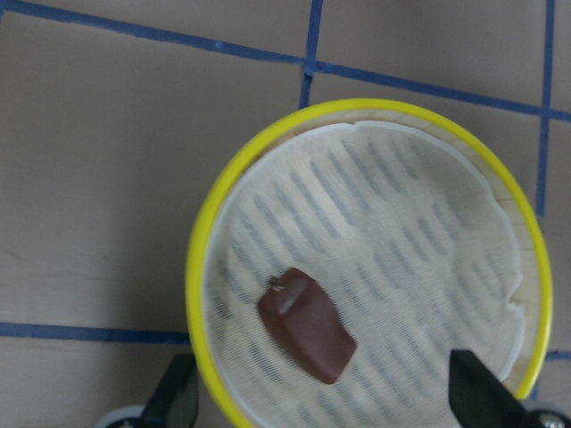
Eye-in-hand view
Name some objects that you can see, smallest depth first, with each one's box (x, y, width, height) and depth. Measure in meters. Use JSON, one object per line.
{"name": "brown chocolate piece", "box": [258, 268, 99, 116], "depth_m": 0.248}
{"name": "white paper towel", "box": [203, 121, 321, 306], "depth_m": 0.280}

